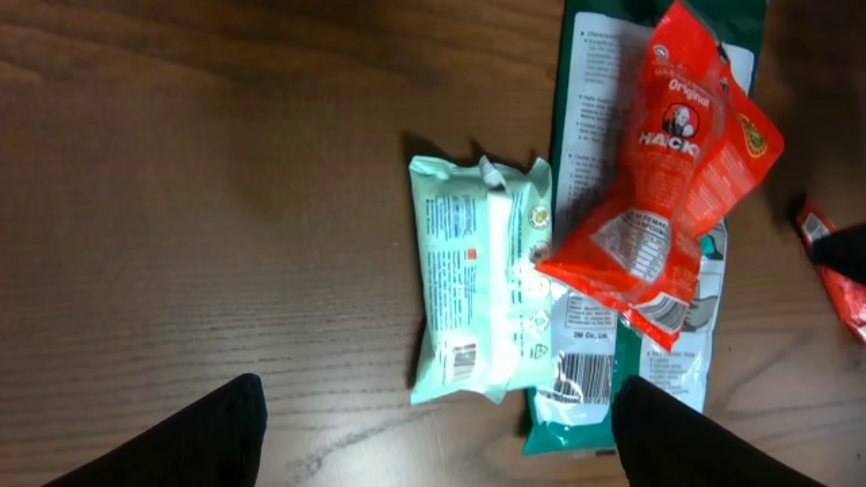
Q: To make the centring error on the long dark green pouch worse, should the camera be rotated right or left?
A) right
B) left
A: B)
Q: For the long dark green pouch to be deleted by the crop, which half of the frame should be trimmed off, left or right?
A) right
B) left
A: A)
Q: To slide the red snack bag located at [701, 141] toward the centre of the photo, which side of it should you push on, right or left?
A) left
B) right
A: B)
